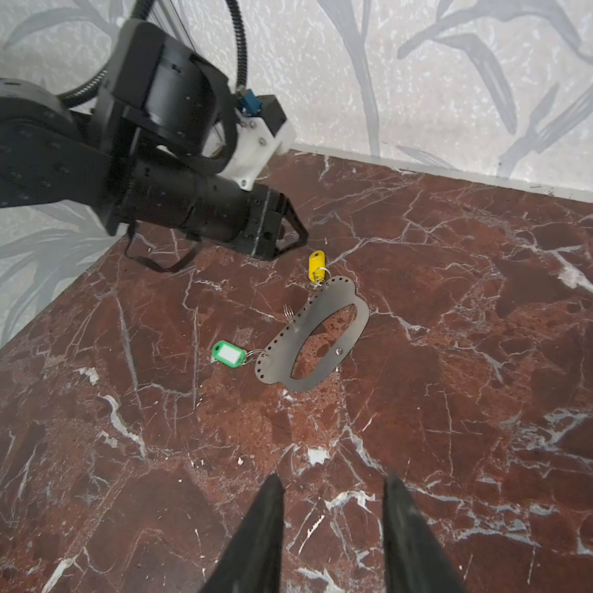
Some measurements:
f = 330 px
Q1. hmm, the green key tag... left of my hand or right? Reply in plain English.
A1. For alignment with the green key tag, the direction of travel is left.

Q2. How far is the green key tag in front of your fingers, counting only the gripper's forward direction, in inches? Reply in plain English.
A2. The axial distance from the jaws to the green key tag is 10.4 inches.

